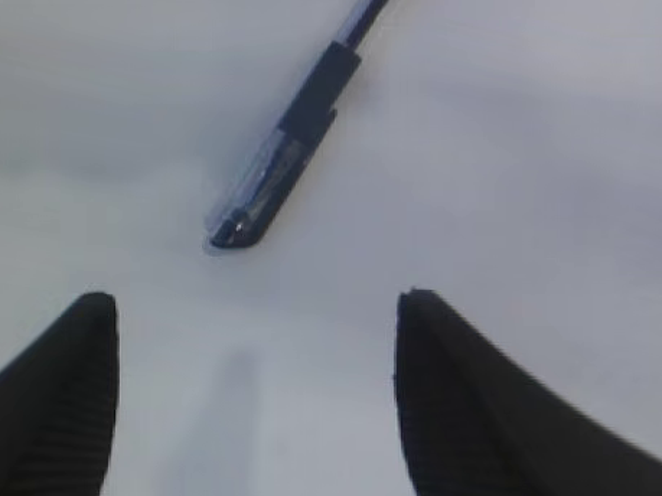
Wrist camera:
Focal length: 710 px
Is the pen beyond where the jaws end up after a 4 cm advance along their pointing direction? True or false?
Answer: true
